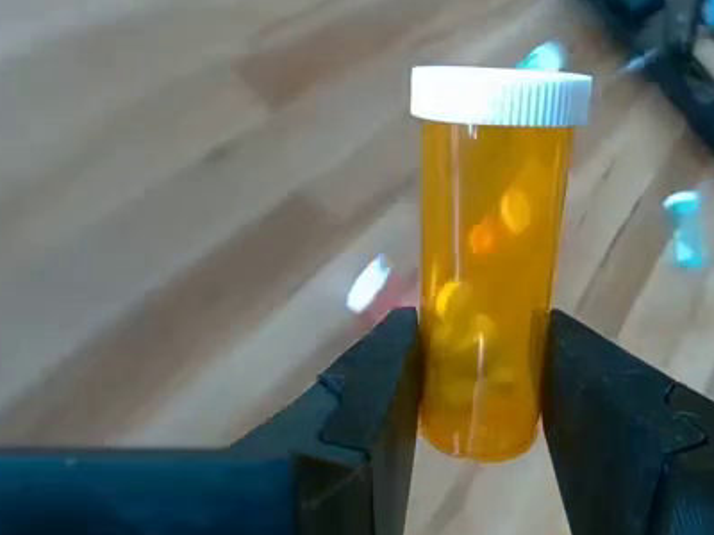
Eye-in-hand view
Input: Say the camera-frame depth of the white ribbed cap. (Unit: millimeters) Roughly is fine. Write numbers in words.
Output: Eighty-four millimetres.
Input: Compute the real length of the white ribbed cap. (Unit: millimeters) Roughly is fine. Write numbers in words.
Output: Twenty-seven millimetres.
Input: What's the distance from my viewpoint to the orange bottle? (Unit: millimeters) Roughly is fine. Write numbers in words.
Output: Eighty-four millimetres.
